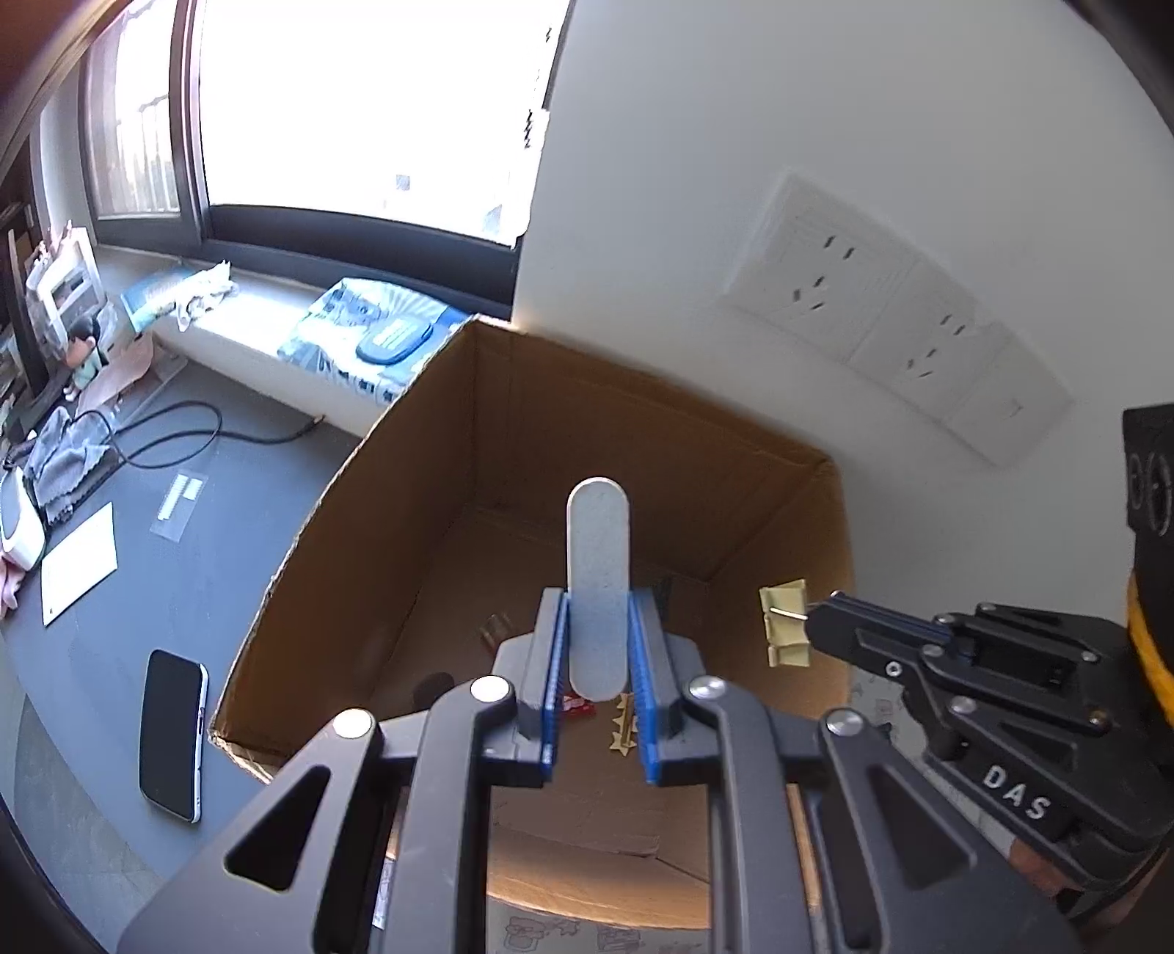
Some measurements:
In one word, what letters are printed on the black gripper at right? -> DAS
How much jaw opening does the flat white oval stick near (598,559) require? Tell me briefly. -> Around 1.6 centimetres, I'd say.
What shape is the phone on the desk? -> The phone is a rectangle with rounded corners.
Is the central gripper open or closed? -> Closed on an object
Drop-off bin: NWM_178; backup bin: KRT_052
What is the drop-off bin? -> Bin NWM_178
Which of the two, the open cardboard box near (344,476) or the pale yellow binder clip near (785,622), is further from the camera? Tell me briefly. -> The open cardboard box is the farther one.
